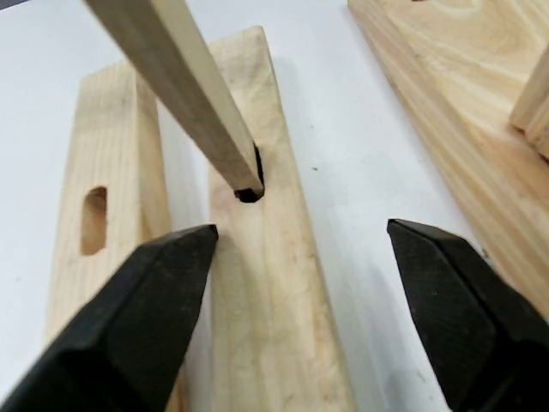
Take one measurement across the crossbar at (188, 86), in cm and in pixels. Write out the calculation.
Actual span ≈ 1.7 cm
Opposite edges: (165, 105), (216, 66)
Span in the image = √((216 − 165)² + (105 − 66)²) = 64 px
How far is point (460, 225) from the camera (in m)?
0.115
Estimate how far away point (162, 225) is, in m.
0.121
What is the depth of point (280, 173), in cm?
10.9
